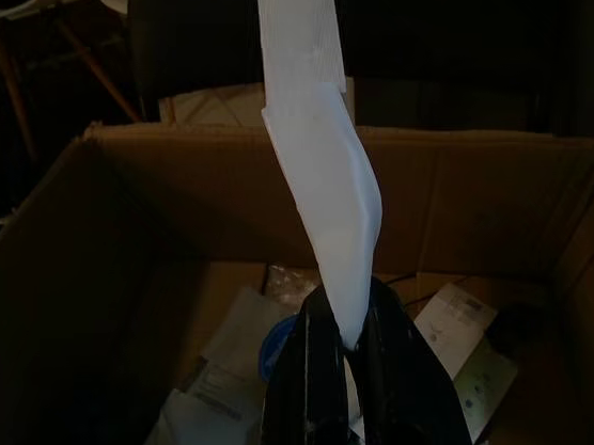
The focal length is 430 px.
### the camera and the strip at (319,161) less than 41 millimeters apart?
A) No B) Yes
A) No

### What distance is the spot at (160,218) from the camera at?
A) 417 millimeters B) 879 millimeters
A) 417 millimeters

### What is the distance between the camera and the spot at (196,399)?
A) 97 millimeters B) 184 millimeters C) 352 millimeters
C) 352 millimeters

